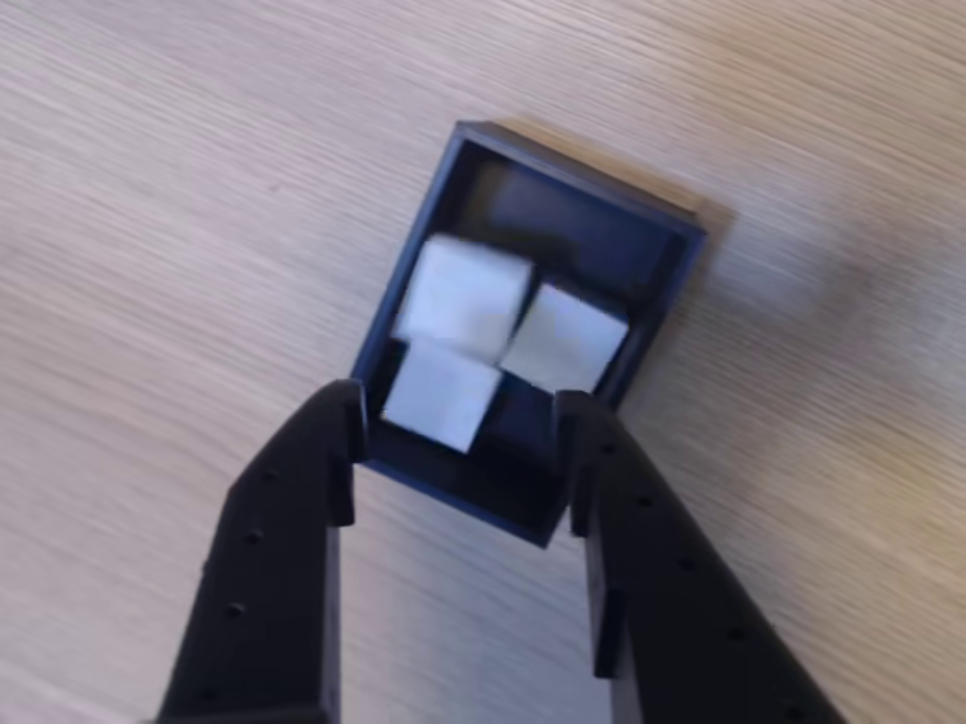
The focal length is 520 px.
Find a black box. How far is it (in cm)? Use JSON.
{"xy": [601, 240], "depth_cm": 12.9}
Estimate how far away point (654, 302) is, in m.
0.12
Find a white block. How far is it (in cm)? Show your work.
Location: (565, 346)
Edges: (543, 388), (587, 303)
Span in pixels = sqrt((587 - 543)^2 + (388 - 303)^2) = 96 px
Actual span: about 2.2 cm
Distance from the camera = focal length * actual span / span in pixels = 520 * 2.2 / 96 = 11.9 cm
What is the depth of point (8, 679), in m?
0.17
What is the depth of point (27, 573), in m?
0.16
